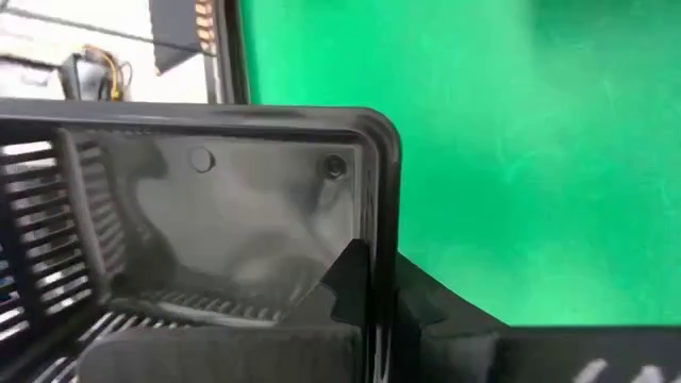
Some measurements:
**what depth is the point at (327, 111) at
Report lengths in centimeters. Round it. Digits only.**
8

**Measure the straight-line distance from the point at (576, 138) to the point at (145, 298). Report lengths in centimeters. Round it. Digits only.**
27

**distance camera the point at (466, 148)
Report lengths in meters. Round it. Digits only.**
0.23

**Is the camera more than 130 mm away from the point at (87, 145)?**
yes

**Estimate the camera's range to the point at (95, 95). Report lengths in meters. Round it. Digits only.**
2.24

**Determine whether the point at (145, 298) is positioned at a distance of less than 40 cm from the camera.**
yes

